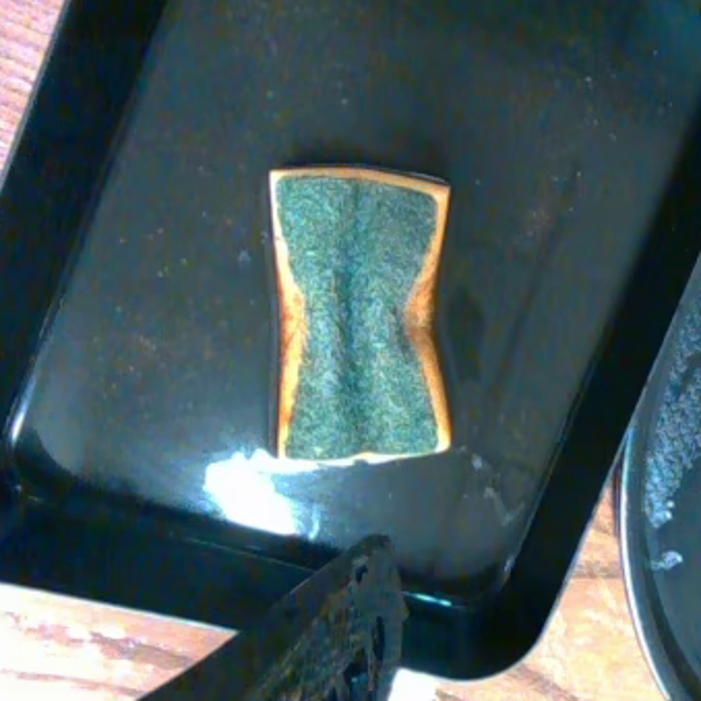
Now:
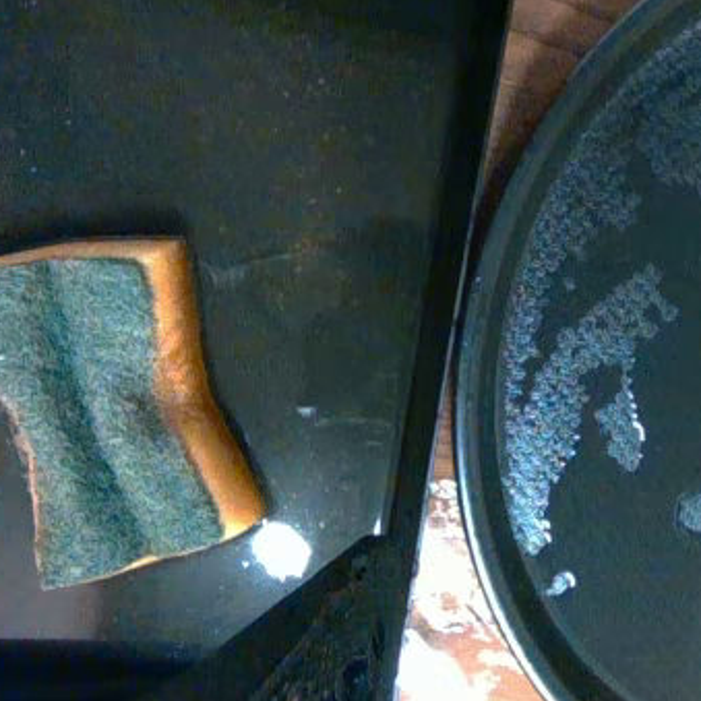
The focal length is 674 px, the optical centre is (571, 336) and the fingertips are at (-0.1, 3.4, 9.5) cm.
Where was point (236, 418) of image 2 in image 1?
[443, 352]
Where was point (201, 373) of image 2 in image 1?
[433, 305]
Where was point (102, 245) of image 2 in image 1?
[398, 177]
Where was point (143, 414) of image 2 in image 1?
[397, 328]
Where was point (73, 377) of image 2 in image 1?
[350, 283]
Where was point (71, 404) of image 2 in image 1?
[344, 306]
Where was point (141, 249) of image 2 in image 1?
[432, 188]
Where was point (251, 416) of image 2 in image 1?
[455, 353]
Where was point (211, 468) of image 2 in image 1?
[434, 387]
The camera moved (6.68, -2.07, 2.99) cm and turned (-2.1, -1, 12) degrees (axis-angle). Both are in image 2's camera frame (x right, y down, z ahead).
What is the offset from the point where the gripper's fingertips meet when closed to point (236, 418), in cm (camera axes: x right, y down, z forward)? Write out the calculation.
Match in image 1: (443, 352)
Lens distortion: small
Without the rotation = (443, 352) rotated by (2.1, 1, -12) degrees = (459, 352)
Disparity in x = 459 − 236 = 223 px
Pixels from centre = 459 − 571 = -112 px
Depth = (focal length × move right − pixels from centre × move ahead) ÷ disparity = (674 × 6.68 − (-112) × 2.99) ÷ 223 = (4502.32 − (-334.88)) ÷ 223 = 4837.2 ÷ 223 = 21.7 cm
Right of the camera = (x − centre x) × depth ÷ focal length = (236 − 571) × 21.7 ÷ 674 = -10.8 cm
Down from the camera = (y − centre y) × depth ÷ focal length = (418 − 336) × 21.7 ÷ 674 = 2.6 cm
From the fingertips = (right, down, depth) − fingertips = (-10.8, 2.6, 21.7) − (-0.1, 3.4, 9.5) = (-10.7, -0.8, 12.2) cm
Between the fingers? no
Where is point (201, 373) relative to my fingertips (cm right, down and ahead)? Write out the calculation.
Match in image 1: (433, 305)
Lens distortion: small
Without the rotation = (433, 305) rotated by (2.1, 1, -12) degrees = (439, 309)
Disparity in x = 439 − 201 = 238 px
Pixels from centre = 439 − 571 = -132 px
Depth = (focal length × move right − pixels from centre × move ahead) ÷ disparity = (674 × 6.68 − (-132) × 2.99) ÷ 238 = (4502.32 − (-394.68)) ÷ 238 = 4897 ÷ 238 = 20.6 cm
Right of the camera = (x − centre x) × depth ÷ focal length = (201 − 571) × 20.6 ÷ 674 = -11.3 cm
Down from the camera = (y − centre y) × depth ÷ focal length = (373 − 336) × 20.6 ÷ 674 = 1.1 cm
From the fingertips = (right, down, depth) − fingertips = (-11.3, 1.1, 20.6) − (-0.1, 3.4, 9.5) = (-11.2, -2.3, 11.1) cm
Between the fingers? no
